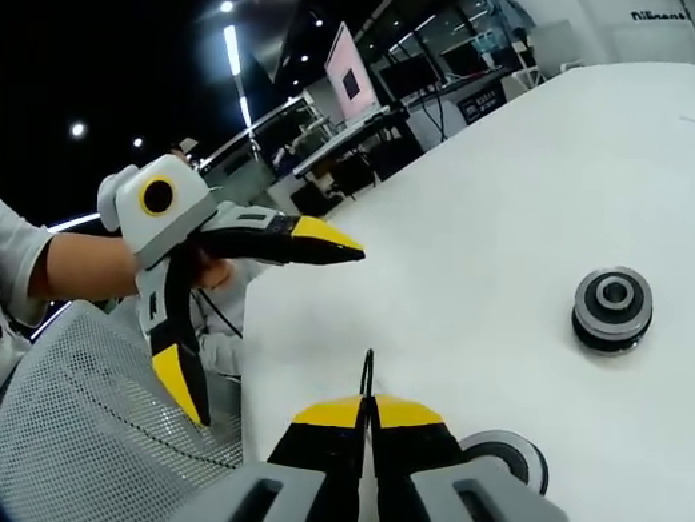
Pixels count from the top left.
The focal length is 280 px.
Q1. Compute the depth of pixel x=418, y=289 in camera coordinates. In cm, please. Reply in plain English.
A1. The distance from the camera to pixel x=418, y=289 is 20.6 cm.

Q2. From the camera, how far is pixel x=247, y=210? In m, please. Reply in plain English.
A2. In this image, the depth of pixel x=247, y=210 is roughly 0.202 m.

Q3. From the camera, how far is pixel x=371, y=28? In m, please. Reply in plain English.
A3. Pixel x=371, y=28 sits 3.481 m from the camera.

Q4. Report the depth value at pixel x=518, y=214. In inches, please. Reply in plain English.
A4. The distance between the lens and pixel x=518, y=214 is 7.9 in.

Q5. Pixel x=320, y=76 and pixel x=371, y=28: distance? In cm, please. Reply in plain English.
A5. A string stretched from pixel x=320, y=76 to pixel x=371, y=28 would measure 140.4 cm.

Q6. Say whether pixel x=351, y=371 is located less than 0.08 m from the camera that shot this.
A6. no

